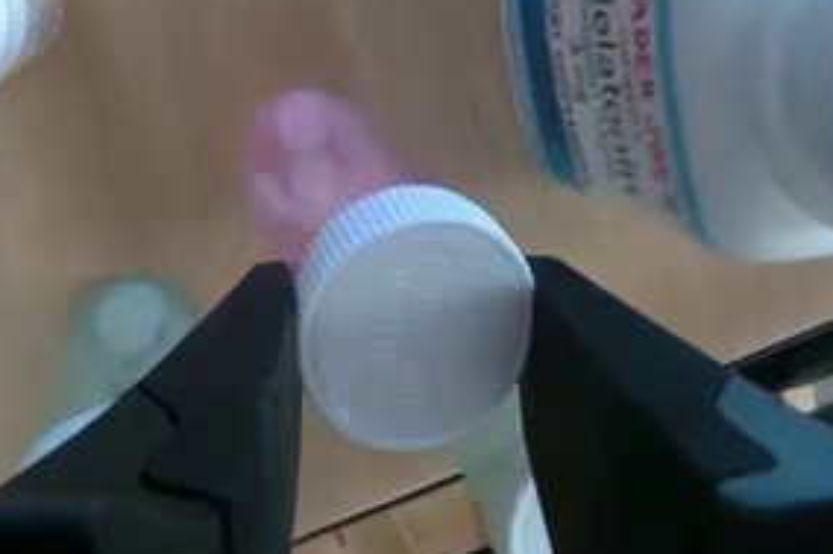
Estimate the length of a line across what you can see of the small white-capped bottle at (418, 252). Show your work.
Real size ≈ 2.2 cm
Endpoints: (297, 288), (499, 228)
Size in the image = sqrt((499 - 297)^2 + (288 - 228)^2) = 211 px
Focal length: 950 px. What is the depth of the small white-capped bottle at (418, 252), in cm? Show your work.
Distance from the camera = focal length * real size / size in the image = 950 * 2.2 / 211 = 9.9 cm
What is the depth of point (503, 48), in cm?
16.4
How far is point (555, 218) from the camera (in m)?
0.17
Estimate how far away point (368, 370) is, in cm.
9.9
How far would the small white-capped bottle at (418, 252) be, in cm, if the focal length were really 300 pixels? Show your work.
Distance from the camera = focal length * real size / size in the image = 300 * 2.2 / 211 = 3.1 cm
